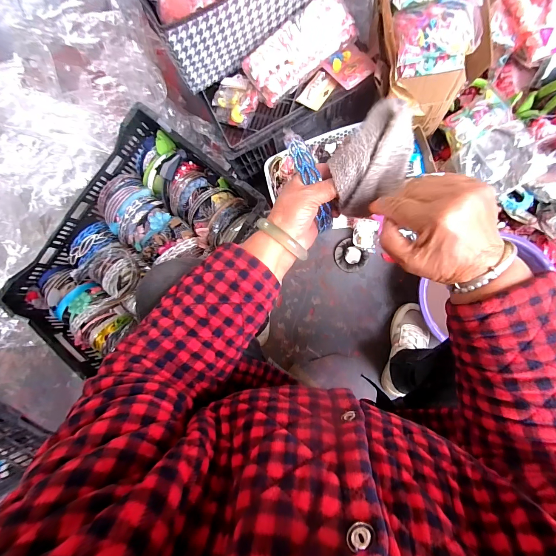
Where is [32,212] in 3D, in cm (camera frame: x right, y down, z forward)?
(-71.8, -18.6, 83.9)

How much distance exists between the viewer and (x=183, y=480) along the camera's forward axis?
16.8 cm

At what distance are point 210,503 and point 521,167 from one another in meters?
0.89

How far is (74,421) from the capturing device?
0.22 meters

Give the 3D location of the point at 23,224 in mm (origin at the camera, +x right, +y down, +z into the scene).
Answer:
(-716, -145, 803)

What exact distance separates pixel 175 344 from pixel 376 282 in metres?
0.62

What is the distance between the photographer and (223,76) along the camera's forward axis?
68.9 cm

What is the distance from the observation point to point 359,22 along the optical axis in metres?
0.91

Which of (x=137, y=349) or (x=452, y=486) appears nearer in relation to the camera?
(x=452, y=486)

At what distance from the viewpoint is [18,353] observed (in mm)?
960

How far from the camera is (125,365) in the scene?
270mm

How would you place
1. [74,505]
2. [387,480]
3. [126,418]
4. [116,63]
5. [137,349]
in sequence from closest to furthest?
[74,505], [387,480], [126,418], [137,349], [116,63]

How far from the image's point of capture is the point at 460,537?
0.549ft

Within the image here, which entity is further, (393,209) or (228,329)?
(228,329)

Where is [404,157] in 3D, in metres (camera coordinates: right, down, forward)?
(0.134, -0.126, 0.306)

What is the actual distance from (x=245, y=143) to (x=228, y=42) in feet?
0.61

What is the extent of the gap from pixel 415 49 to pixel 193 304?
611mm

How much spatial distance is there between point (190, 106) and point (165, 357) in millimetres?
941

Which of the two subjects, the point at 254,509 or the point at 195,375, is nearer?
the point at 254,509

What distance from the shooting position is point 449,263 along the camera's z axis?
9.59 inches

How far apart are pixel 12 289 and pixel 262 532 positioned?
0.89 metres

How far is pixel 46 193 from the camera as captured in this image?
27.93 inches

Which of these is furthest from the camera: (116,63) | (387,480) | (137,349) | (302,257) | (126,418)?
(116,63)
